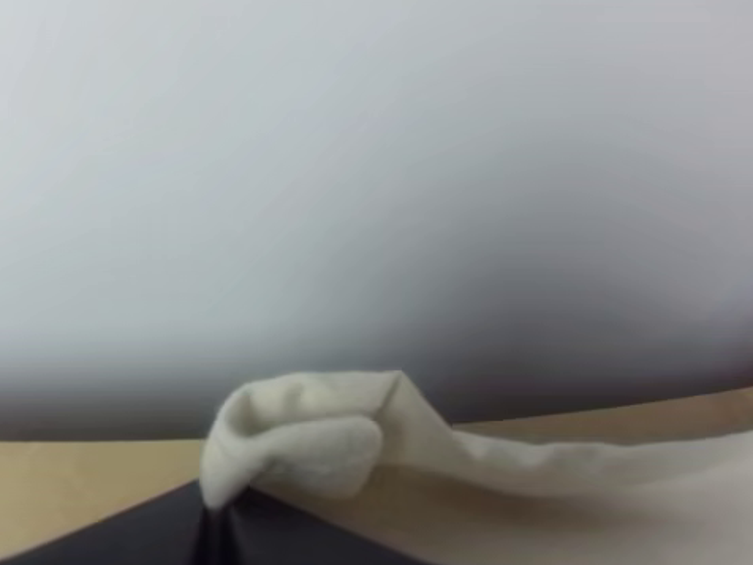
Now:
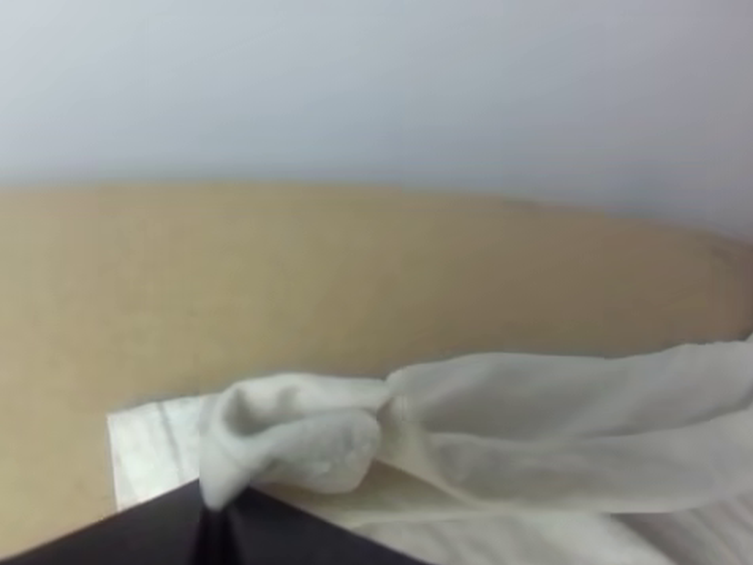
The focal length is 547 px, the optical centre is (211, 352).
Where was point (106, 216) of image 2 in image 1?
hidden
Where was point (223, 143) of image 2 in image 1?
[292, 305]
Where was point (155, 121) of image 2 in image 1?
[176, 272]
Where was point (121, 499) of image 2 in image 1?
out of view
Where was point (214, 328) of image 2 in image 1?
out of view
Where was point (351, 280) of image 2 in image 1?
out of view
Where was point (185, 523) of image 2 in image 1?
on the gripper
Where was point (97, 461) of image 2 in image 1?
out of view
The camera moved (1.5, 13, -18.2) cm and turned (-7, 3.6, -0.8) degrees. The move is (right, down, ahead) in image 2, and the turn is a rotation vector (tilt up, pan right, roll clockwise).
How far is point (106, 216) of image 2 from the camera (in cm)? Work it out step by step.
In image 1: hidden, so can't triangulate
Depth ≈ 34.3 cm
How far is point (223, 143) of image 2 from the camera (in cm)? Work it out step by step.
In image 1: (292, 305)
Lens distortion: too large to triangulate
Depth ≈ 47.2 cm
